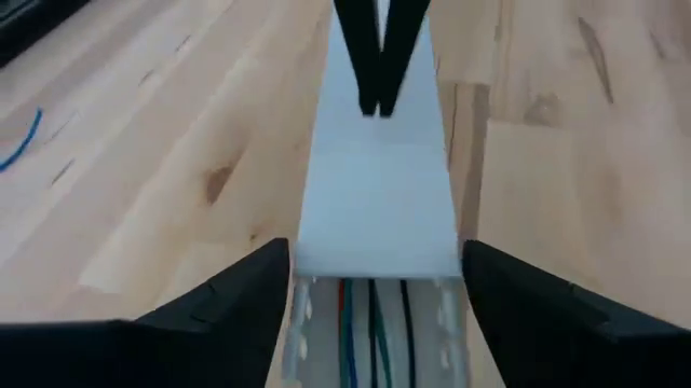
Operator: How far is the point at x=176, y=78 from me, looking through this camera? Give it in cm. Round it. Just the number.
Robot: 24
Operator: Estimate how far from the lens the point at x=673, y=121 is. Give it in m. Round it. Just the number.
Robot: 0.19
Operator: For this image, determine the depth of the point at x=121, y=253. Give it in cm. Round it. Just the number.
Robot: 17
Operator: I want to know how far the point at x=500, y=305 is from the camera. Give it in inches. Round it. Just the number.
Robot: 3
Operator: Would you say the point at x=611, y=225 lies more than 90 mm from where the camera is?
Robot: yes
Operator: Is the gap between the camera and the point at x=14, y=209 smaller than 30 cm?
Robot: yes
